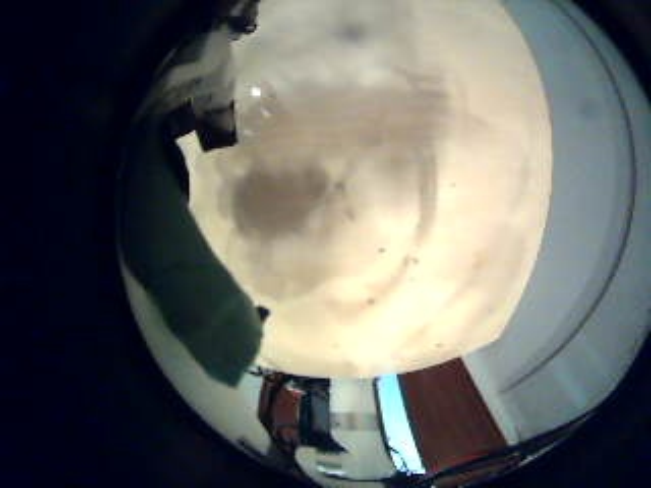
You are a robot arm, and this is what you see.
distance from camera to point column 357, row 273? Approximately 5.3 inches.
distance from camera to point column 367, row 261? Approximately 5.2 inches.
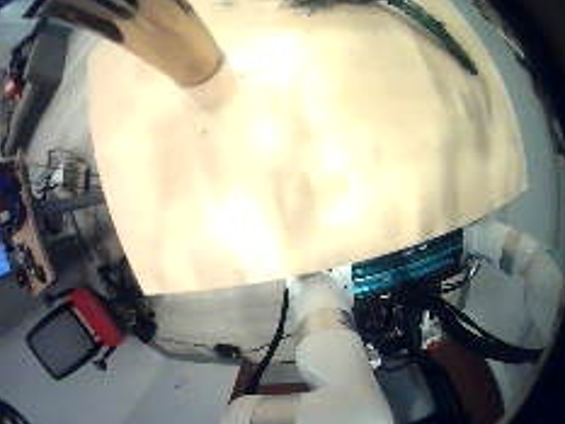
distance from camera to point column 282, row 374? Approximately 48.8 inches.
distance from camera to point column 396, row 216? Approximately 12.0 inches.
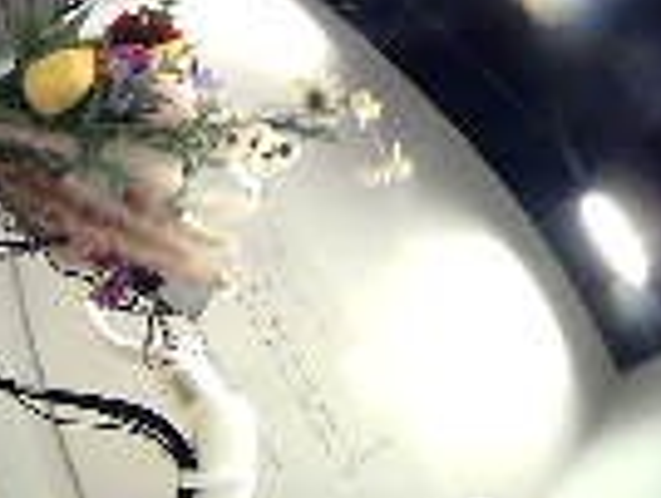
distance from camera to point column 372, row 298? Approximately 67.9 inches.
distance from camera to point column 406, row 411? Approximately 60.3 inches.
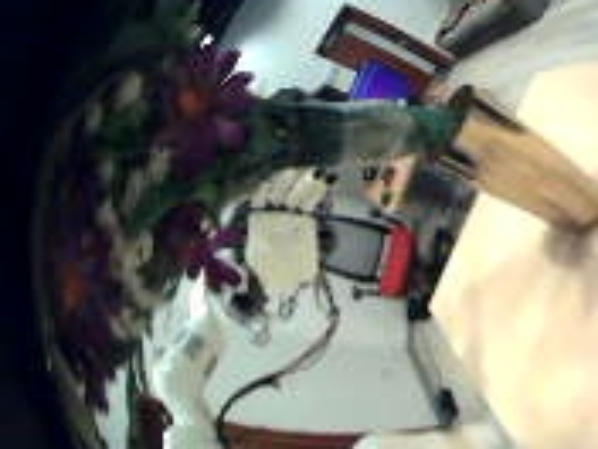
distance from camera to point column 440, row 358? Approximately 62.5 inches.
distance from camera to point column 436, row 263? Approximately 74.0 inches.
